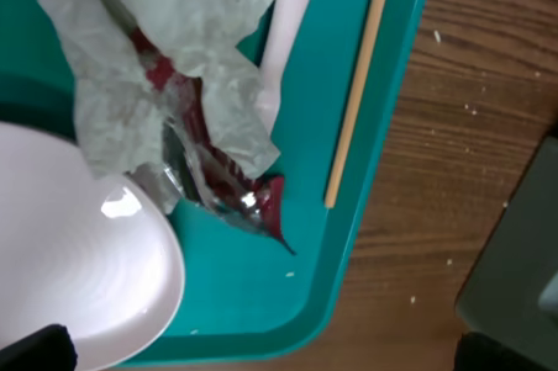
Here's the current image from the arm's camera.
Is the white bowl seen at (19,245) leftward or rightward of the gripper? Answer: Left
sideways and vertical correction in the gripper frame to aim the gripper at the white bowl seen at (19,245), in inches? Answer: 5.6in left / 2.0in down
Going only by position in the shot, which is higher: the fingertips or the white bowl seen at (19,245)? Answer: The white bowl seen at (19,245)
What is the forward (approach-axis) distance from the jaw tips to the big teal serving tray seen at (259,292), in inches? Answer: 6.2in
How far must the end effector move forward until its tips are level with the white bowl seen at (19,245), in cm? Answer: 12.7cm
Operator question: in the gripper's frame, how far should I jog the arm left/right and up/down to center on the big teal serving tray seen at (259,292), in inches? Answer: 0.1in left / 4.3in down
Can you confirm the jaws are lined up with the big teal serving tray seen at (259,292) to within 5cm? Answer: No
